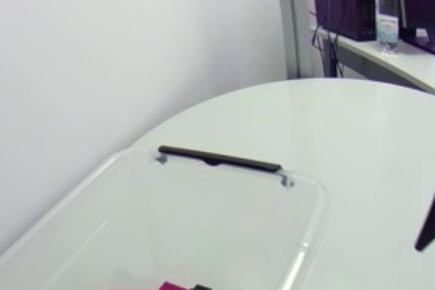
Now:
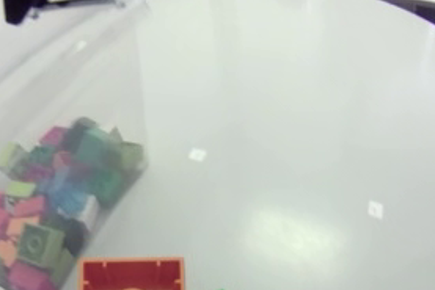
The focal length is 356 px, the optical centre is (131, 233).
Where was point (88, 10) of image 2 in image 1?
[248, 183]
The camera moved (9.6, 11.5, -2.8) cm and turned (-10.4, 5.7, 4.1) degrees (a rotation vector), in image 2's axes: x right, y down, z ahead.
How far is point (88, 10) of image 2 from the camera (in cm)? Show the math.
Same point in image 1: (248, 183)
Lens distortion: too large to triangulate
Estimated depth ≈ 27.7 cm
